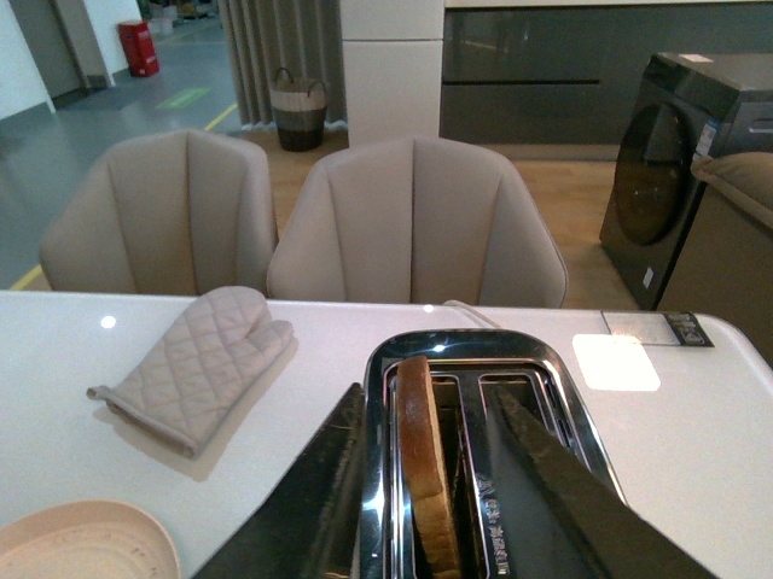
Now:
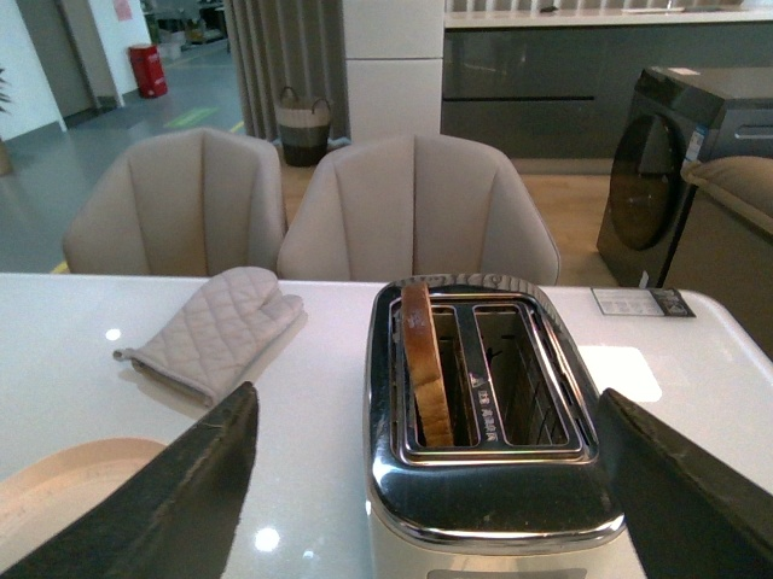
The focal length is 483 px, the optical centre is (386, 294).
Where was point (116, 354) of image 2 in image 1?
[90, 392]
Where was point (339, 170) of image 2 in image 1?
[333, 178]
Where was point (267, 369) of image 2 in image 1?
[253, 409]
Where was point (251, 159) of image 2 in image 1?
[239, 164]
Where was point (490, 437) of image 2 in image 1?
[501, 569]
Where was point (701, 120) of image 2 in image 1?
[713, 112]
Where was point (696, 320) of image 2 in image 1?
[714, 350]
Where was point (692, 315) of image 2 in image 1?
[710, 345]
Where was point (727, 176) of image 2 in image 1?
[740, 174]
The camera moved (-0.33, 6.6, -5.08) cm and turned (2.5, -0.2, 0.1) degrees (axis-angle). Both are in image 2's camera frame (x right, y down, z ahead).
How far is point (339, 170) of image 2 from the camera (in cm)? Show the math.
Match in image 1: (333, 178)
Lens distortion: small
Without the rotation = (333, 178) rotated by (-2.5, 0.2, -0.1) degrees = (335, 200)
Parallax in y = 200 - 170 = 30 px
Pixels from centre = 200 - 294 = -94 px
Depth = (focal length * move down - pixels from centre * move ahead) / parallax = (483 * 6.6 - (-94) * (-5.08)) / 30 = (3187.8 - 477.52) / 30 = 2710.28 / 30 = 90.3 cm
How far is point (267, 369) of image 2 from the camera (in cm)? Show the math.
Match in image 1: (253, 409)
Lens distortion: small
Without the rotation = (253, 409) rotated by (-2.5, 0.2, -0.1) degrees = (254, 432)
Parallax in y = 432 - 369 = 63 px
Pixels from centre = 432 - 294 = 138 px
Depth = (focal length * move down - pixels from centre * move ahead) / parallax = (483 * 6.6 - 138 * (-5.08)) / 63 = (3187.8 - (-701.04)) / 63 = 3888.84 / 63 = 61.7 cm
